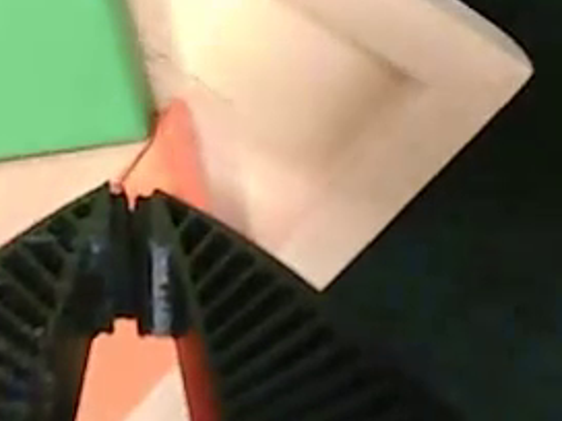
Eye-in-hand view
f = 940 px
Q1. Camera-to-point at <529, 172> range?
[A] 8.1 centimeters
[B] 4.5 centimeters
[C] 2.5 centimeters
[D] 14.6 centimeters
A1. D

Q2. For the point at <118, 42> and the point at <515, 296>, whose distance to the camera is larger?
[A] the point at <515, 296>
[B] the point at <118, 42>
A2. A

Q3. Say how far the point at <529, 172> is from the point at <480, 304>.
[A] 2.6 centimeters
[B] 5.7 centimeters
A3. A

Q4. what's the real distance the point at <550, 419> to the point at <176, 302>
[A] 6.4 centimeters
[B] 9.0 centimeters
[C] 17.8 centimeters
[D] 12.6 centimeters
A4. B

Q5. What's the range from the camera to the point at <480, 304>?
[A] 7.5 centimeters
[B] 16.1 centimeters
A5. B

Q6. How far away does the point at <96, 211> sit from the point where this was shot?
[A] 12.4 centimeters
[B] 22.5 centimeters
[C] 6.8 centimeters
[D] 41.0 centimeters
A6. A

